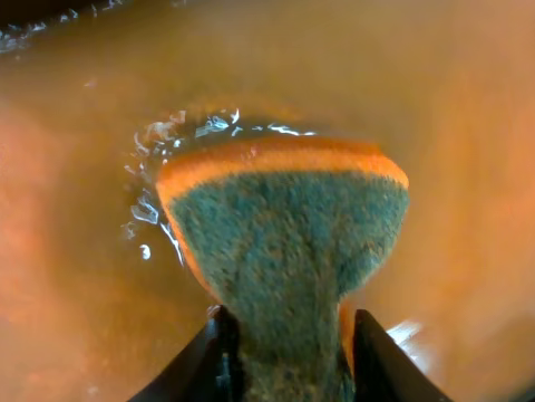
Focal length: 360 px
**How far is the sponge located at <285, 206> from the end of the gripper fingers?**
~37 millimeters

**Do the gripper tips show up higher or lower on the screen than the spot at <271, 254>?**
lower

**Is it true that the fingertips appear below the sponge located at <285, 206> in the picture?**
yes

